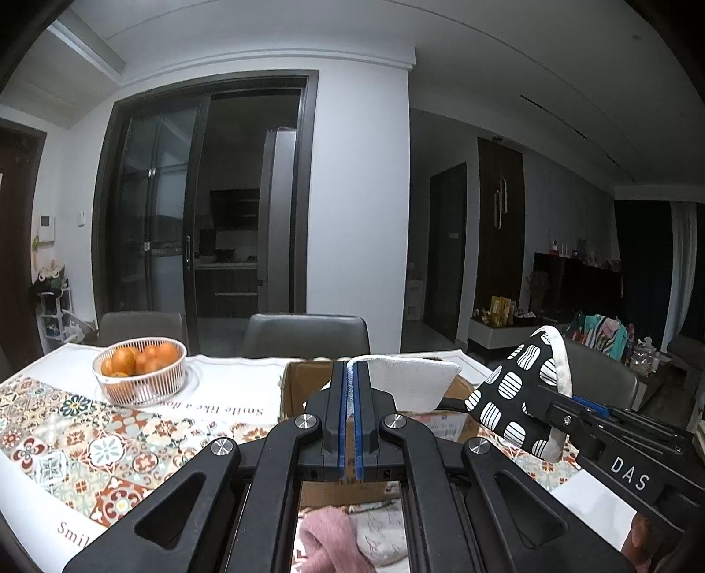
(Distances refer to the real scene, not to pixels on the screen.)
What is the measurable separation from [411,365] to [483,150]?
9.876 ft

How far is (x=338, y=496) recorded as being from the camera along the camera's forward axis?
0.869 feet

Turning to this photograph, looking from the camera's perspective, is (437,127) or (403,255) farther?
(437,127)

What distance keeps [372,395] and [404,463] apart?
3.6 cm

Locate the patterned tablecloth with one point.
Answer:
(88, 441)

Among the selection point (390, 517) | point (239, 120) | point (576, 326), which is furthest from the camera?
point (239, 120)

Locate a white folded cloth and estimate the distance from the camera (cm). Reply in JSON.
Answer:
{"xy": [410, 384], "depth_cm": 13.1}

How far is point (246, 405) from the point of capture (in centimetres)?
49.2

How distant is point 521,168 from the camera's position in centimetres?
237.1

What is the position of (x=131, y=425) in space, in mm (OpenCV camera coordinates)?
(-410, 236, 344)

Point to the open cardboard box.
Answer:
[304, 388]

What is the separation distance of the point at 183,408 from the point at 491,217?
2.871m

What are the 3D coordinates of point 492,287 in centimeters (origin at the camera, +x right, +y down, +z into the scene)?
(150.3, -12.9, 257.1)

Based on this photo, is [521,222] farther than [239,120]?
Yes

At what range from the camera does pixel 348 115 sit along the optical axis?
1.355 m

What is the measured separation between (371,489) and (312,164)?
1519 mm

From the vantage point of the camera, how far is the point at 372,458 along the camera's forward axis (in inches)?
2.65

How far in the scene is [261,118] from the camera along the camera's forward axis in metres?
1.789

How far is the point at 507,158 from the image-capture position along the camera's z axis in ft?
7.635

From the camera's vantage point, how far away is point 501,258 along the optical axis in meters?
2.521
